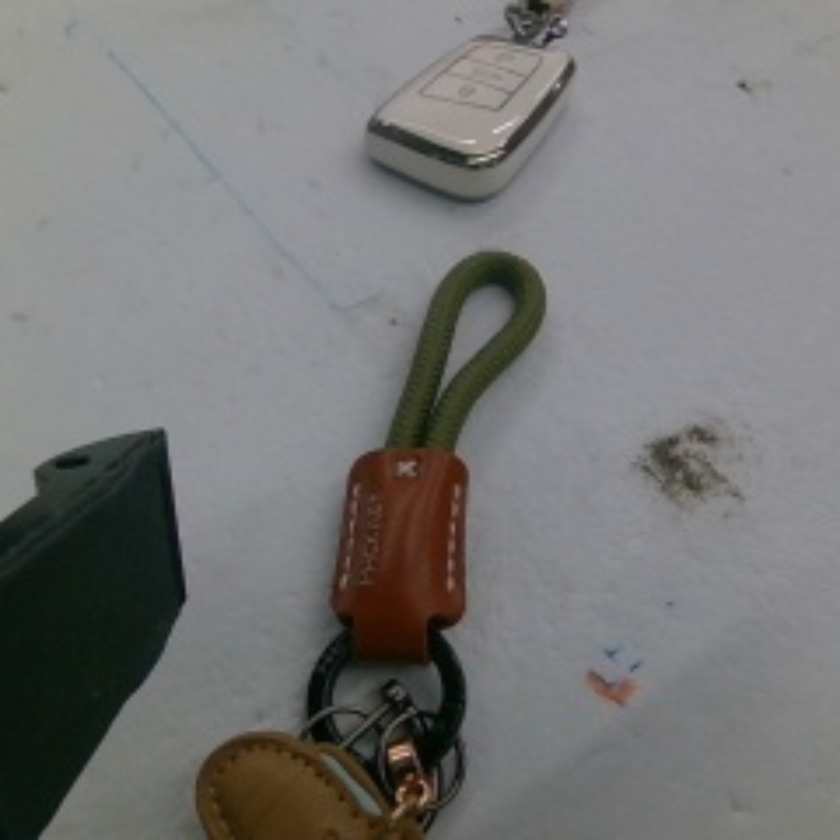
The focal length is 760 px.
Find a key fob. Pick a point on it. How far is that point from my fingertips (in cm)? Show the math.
Where the fingertips would meet: at (535, 462), depth ≈ 11.2 cm
Key fob: at (470, 117), depth ≈ 20.0 cm
Ahead = object depth − fingertip depth = 20.0 − 11.2 = 8.8 cm
Right of the fingertips ≈ -0.8 cm
Down from the fingertips ≈ -8.6 cm
Distance = √(ahead² + right² + down²) = √(8.8² + (-0.8)² + (-8.6)²) = 12.3 cm
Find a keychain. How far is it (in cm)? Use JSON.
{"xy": [407, 526], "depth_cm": 13.4}
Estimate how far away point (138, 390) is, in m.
0.161
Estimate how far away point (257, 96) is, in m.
0.223
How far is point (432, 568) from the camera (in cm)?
13.1
